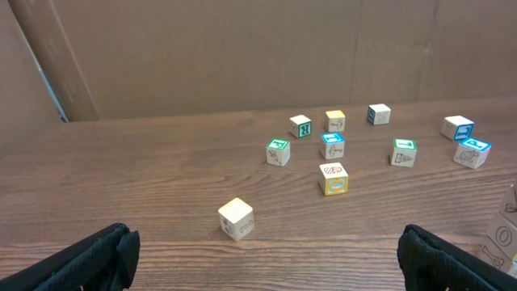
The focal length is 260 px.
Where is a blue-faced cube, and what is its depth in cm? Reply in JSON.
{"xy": [472, 150], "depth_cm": 36.7}
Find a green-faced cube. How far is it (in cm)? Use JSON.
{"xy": [405, 145], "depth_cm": 38.4}
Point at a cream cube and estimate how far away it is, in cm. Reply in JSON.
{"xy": [236, 212], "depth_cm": 29.6}
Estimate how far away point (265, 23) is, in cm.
54.3
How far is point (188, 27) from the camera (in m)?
0.561
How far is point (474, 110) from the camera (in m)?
0.536
